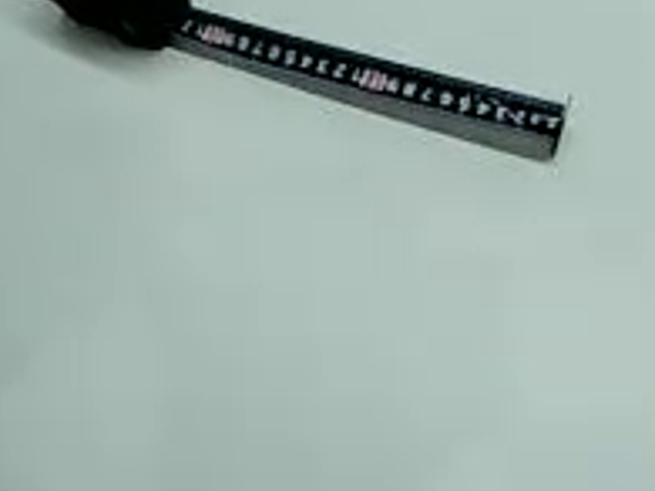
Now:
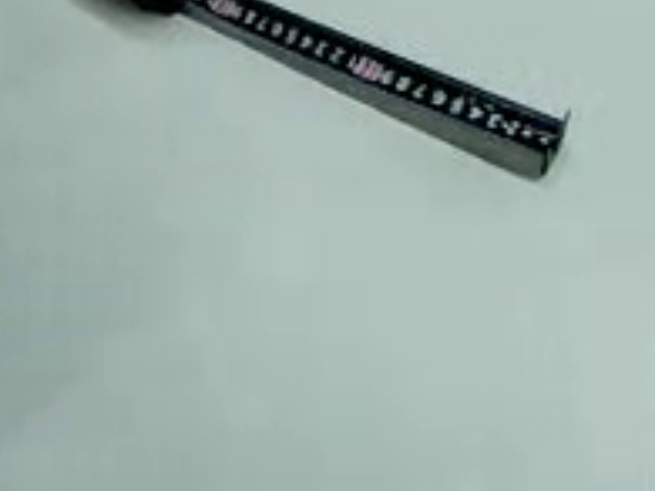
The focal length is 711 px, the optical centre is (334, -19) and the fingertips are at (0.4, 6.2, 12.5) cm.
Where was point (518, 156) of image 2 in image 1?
[528, 142]
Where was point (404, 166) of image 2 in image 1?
[417, 167]
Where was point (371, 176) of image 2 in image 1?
[383, 180]
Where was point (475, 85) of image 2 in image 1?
[480, 83]
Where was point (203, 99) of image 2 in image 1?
[201, 125]
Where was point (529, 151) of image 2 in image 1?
[538, 136]
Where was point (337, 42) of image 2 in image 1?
[338, 58]
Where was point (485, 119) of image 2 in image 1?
[492, 113]
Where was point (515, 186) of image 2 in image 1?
[528, 173]
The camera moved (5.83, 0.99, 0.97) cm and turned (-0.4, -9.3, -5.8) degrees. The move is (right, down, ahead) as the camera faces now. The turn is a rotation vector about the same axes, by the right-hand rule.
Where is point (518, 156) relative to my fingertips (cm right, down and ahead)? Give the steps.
Match in image 1: (528, 142)
Lens distortion: small
With the camera's turn undone = (528, 142) rotated by (0.4, 9.3, 5.8) degrees = (640, 172)
Disparity in x = 640 − 518 = 122 px
Pixels from centre = 640 − 334 = 306 px
Depth = (focal length × move right − pixels from centre × move ahead) / disparity = (711 × 5.83 − 306 × 0.97) / 122 = (4145.13 − 296.82) / 122 = 3848.31 / 122 = 31.5 cm
Right of the camera ≈ 8.6 cm
Down from the camera ≈ 8.1 cm
From the fingertips = (right, down, depth) − fingertips = (8.6, 8.1, 31.5) − (0.4, 6.2, 12.5) = (8.2, 1.9, 19.0) cm
Between the fingers? no
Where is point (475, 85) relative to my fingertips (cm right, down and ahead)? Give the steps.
Match in image 1: (480, 83)
Lens distortion: small
With the camera's turn undone = (480, 83) rotated by (0.4, 9.3, 5.8) degrees = (594, 104)
Disparity in x = 594 − 475 = 119 px
Pixels from centre = 594 − 334 = 260 px
Depth = (focal length × move right − pixels from centre × move ahead) / disparity = (711 × 5.83 − 260 × 0.97) / 119 = (4145.13 − 252.2) / 119 = 3892.93 / 119 = 32.7 cm
Right of the camera ≈ 6.7 cm
Down from the camera ≈ 4.9 cm
From the fingertips = (right, down, depth) − fingertips = (6.7, 4.9, 32.7) − (0.4, 6.2, 12.5) = (6.3, -1.3, 20.2) cm
Between the fingers? no
